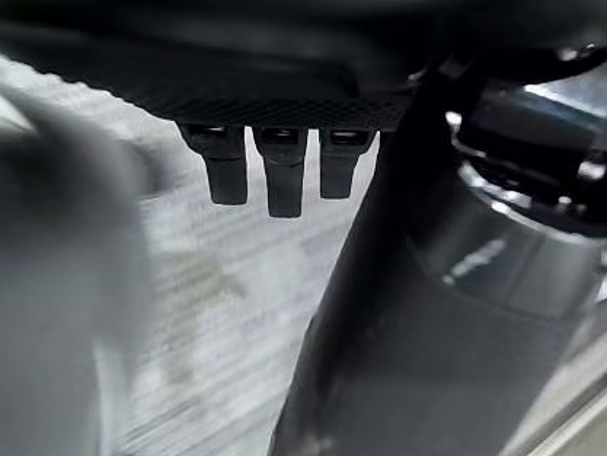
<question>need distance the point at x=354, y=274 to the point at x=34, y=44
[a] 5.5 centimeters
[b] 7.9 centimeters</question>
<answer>a</answer>
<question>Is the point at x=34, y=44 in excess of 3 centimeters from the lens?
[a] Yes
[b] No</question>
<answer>a</answer>
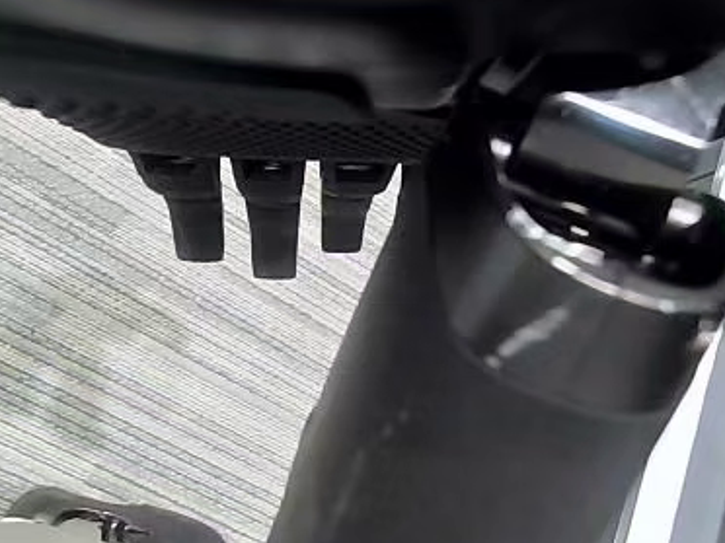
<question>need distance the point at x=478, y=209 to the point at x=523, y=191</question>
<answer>0.5 centimeters</answer>
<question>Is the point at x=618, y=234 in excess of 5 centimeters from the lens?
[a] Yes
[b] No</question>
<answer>a</answer>
